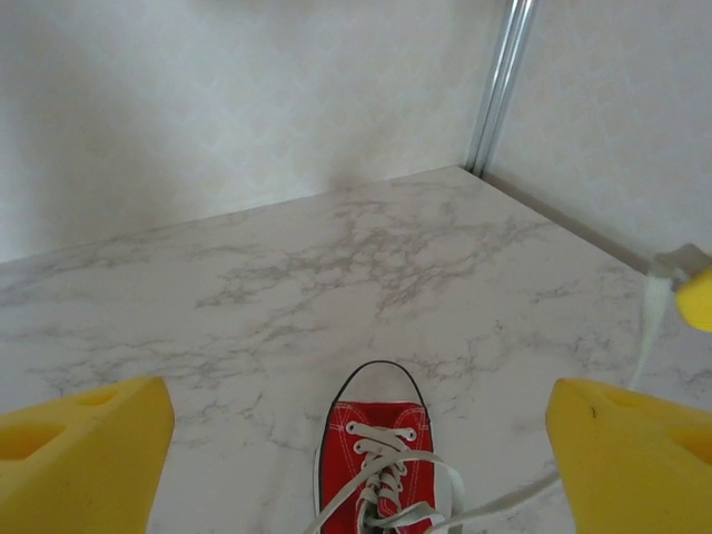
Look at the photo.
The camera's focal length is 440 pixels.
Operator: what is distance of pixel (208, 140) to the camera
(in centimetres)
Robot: 55.0 centimetres
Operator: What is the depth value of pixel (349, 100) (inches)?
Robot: 24.9 inches
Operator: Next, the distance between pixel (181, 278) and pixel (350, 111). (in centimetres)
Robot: 34.2 centimetres
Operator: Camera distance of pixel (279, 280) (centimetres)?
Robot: 51.5 centimetres
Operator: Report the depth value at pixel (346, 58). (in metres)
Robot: 0.590 metres
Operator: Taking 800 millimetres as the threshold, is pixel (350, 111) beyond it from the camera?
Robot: no
